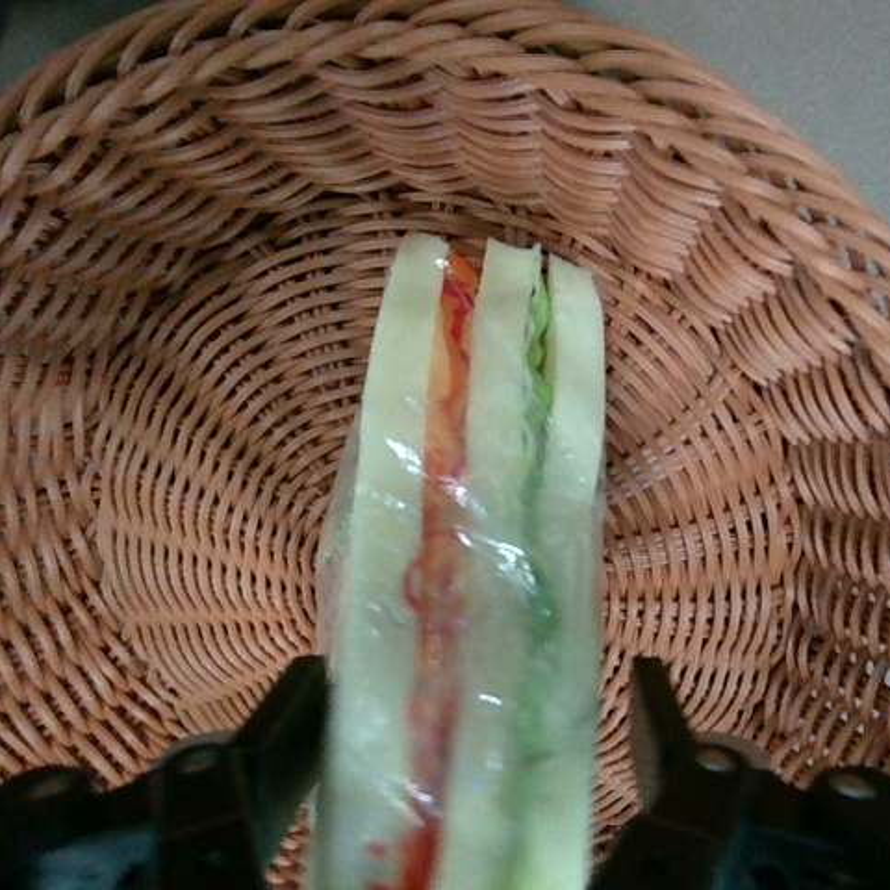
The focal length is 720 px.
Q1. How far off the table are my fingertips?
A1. Approximately 67 mm.

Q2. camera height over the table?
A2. Approximately 203 mm.

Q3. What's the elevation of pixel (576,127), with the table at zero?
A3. Approximately 50 mm.

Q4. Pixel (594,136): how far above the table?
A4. Approximately 47 mm.

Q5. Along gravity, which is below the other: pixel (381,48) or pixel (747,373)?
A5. Pixel (747,373).

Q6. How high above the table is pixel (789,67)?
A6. Approximately 0 mm.

